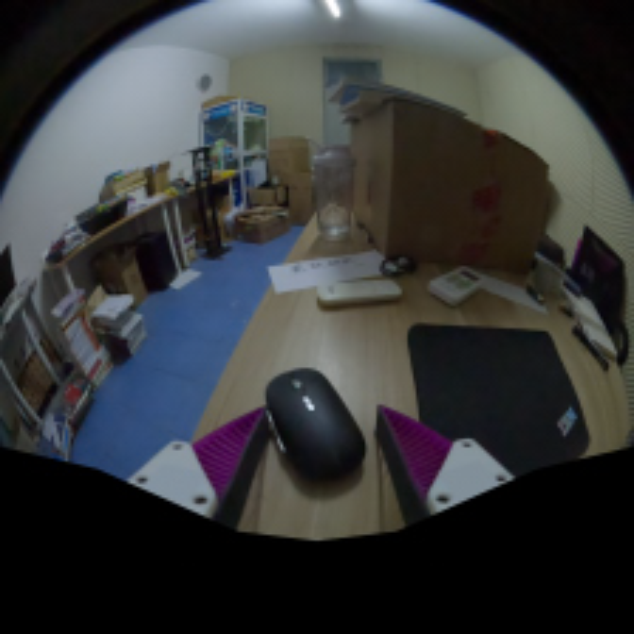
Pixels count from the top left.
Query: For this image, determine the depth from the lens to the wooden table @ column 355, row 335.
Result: Approx. 11.2 in
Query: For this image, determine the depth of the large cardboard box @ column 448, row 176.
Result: Approx. 13.2 in
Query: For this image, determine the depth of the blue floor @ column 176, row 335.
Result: Approx. 54.2 in
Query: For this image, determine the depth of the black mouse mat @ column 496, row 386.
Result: Approx. 7.9 in
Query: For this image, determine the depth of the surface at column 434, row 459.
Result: Approx. 3.5 in
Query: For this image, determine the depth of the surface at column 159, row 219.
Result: Approx. 81.2 in
